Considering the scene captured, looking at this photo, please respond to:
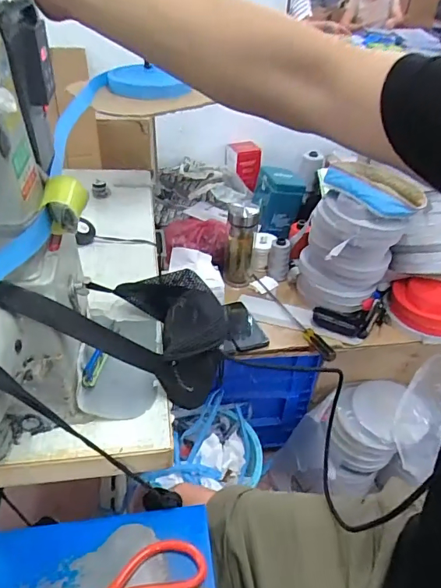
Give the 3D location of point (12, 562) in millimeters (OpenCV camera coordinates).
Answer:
(-215, 278, 455)

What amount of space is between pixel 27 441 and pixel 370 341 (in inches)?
30.80

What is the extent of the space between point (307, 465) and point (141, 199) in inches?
30.63

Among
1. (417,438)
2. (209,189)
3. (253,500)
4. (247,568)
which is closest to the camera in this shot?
(247,568)

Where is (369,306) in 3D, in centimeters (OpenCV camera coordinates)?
(35.6, 3.1, 104.9)

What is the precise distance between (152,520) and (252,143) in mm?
1182

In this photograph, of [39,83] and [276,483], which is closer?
[39,83]

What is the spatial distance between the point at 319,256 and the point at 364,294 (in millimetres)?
141

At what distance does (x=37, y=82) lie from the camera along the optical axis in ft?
1.465

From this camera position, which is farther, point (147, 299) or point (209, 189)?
point (209, 189)

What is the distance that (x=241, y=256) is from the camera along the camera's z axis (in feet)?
3.726

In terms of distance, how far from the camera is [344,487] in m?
1.091

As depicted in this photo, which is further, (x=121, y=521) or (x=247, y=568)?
(x=247, y=568)

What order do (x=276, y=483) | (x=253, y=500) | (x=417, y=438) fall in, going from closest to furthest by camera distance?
(x=253, y=500) → (x=417, y=438) → (x=276, y=483)

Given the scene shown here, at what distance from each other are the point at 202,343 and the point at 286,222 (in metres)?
0.795

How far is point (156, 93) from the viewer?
81.8 centimetres

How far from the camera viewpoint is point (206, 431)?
107.1cm

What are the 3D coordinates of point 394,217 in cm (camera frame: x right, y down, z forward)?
(36.5, -15.9, 92.1)

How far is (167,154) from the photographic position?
135.8 centimetres

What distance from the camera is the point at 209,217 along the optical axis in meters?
1.296

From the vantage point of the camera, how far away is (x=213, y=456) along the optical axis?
105.7 cm

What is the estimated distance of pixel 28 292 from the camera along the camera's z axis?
1.356 ft

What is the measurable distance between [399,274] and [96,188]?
0.743 metres
